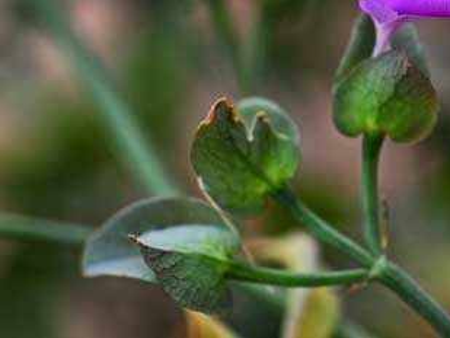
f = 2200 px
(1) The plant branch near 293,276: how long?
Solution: 1.2 cm.
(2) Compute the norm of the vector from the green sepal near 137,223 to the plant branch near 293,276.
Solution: 1.9 cm.
